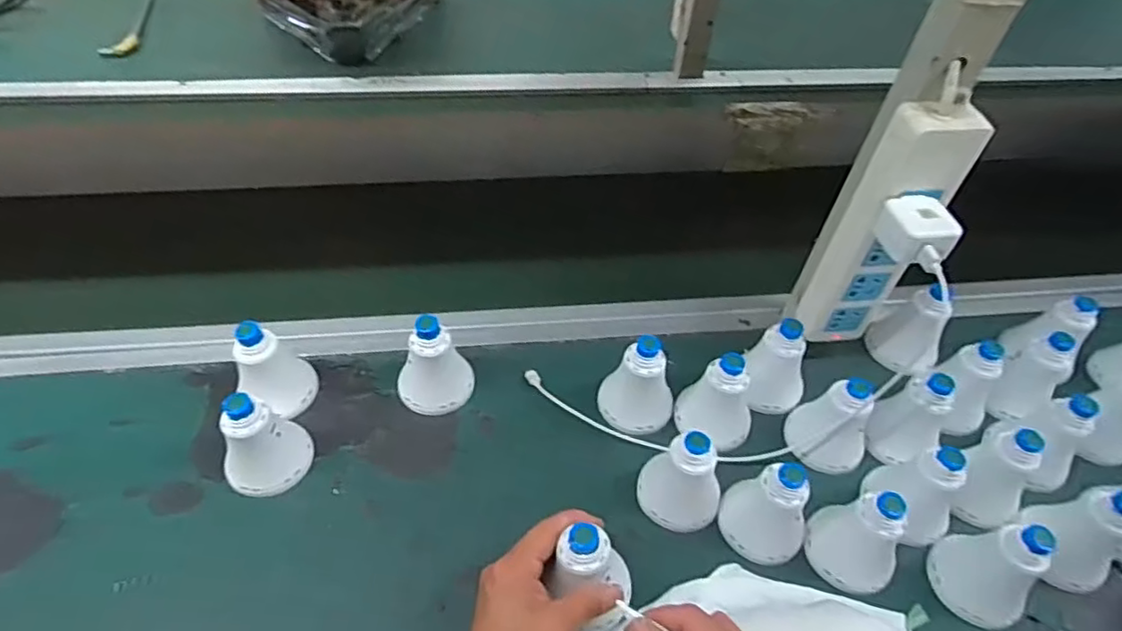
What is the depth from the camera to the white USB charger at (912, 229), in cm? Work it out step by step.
Edge pixels: (873, 229), (963, 229)
Real size parallel to the image plane ≈ 6.3 cm
Size in pixels = 963 − 873 = 90 px
Focal length ≈ 640 px
Depth = focal length × real size / size in pixels = 640 × 6.3 / 90 = 44.8 cm
